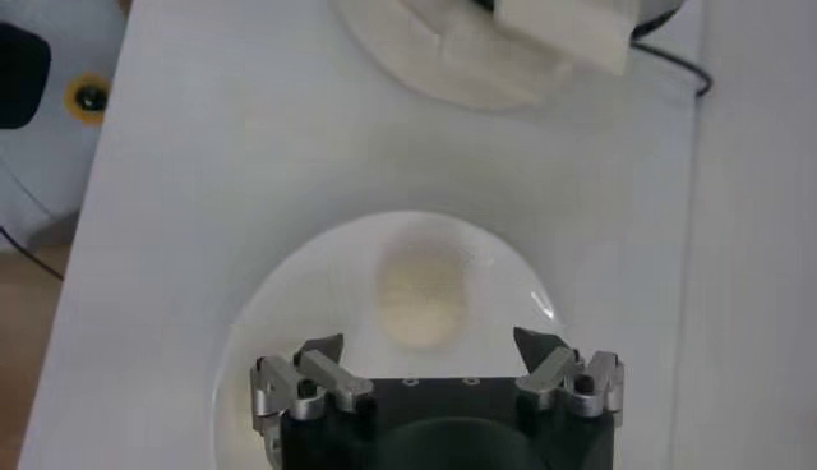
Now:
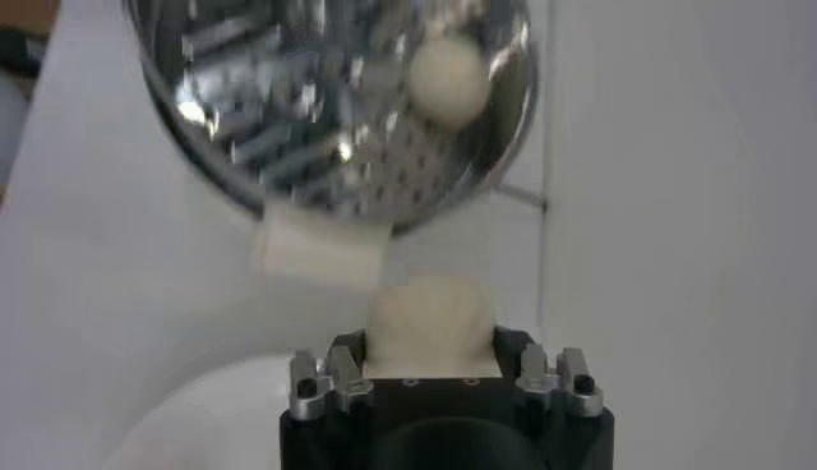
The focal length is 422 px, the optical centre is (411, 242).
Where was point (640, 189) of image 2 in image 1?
out of view
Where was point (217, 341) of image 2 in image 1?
[354, 195]
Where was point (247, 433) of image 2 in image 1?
[386, 301]
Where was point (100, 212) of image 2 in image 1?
[230, 33]
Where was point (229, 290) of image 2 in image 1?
[367, 139]
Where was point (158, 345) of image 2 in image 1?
[293, 191]
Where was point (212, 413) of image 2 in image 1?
[352, 271]
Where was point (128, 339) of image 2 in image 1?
[261, 180]
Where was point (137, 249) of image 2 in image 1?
[270, 80]
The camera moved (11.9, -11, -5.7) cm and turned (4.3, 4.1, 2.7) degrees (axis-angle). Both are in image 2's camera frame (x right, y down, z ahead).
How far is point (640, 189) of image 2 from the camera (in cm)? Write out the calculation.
Match in image 1: out of view, so can't triangulate
Depth ≈ 47.6 cm
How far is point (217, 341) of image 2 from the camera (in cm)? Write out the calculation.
Match in image 1: (354, 195)
Lens distortion: small
Without the rotation = (354, 195) rotated by (-4.3, -4.1, -2.7) degrees = (322, 230)
Parallax in y = 230 - 341 = -111 px
Pixels from centre = 230 - 242 = -12 px
Depth = (focal length × move down - pixels from centre × move ahead) / parallax = (422 × (-11) - (-12) × (-5.7)) / (-111) = (-4642 - 68.4) / (-111) = -4710.4 / (-111) = 42.4 cm
